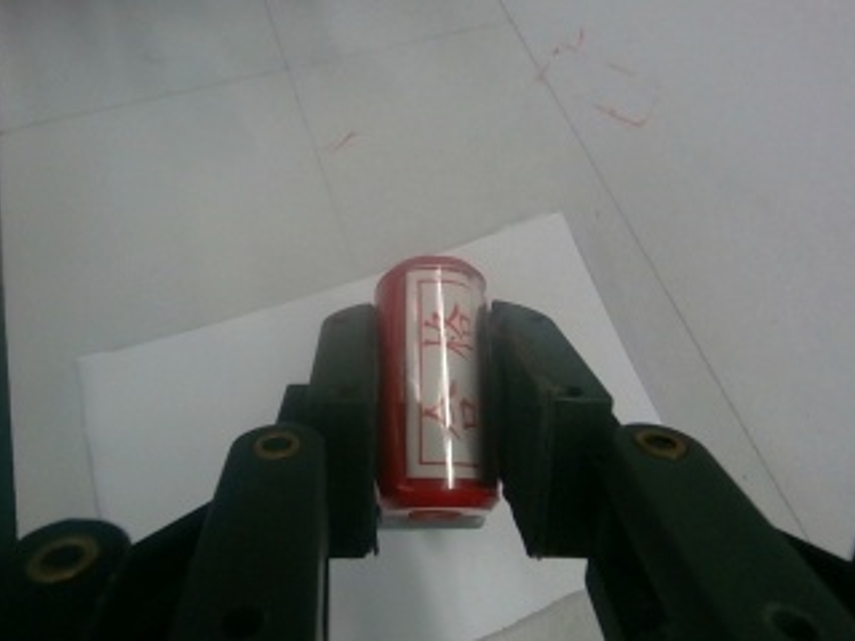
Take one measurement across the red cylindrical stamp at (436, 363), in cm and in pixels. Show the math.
Real size ≈ 4.3 cm
Opposite edges: (436, 257), (436, 524)
Size in the image = 524 − 257 = 267 px
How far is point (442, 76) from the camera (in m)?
0.22
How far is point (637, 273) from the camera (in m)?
0.19
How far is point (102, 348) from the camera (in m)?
0.17
